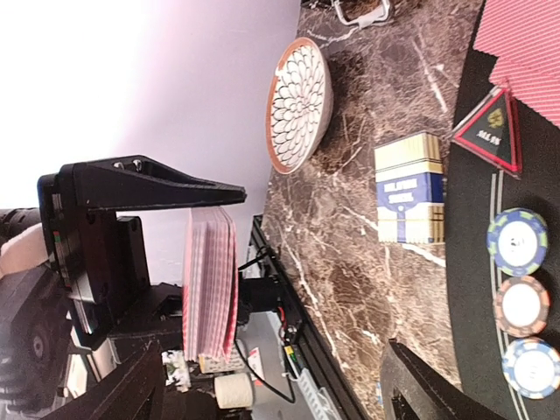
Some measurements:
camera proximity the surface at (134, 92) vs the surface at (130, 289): surface at (130, 289)
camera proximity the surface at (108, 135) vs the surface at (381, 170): surface at (381, 170)
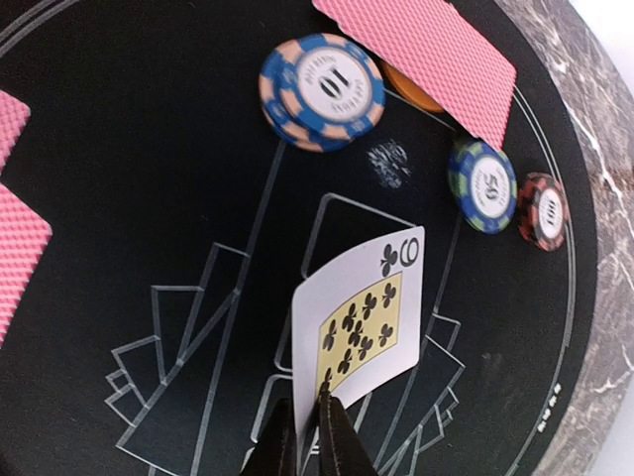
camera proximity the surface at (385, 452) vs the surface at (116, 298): surface at (116, 298)
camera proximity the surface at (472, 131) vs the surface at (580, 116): surface at (472, 131)
